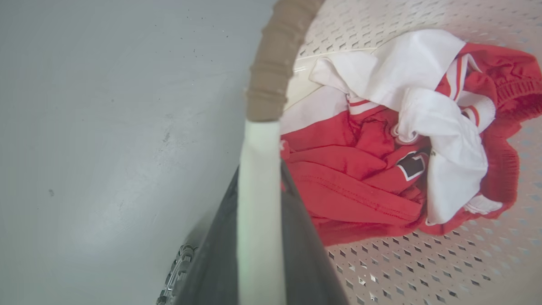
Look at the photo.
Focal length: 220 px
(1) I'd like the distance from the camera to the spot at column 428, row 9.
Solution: 17.2 cm.
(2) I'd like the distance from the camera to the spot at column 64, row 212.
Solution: 22.1 cm.
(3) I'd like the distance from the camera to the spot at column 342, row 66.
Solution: 21.4 cm.
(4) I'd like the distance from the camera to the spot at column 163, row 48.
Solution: 21.0 cm.
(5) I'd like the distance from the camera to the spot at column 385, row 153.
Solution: 21.9 cm.
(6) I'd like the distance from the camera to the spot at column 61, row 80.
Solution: 20.0 cm.
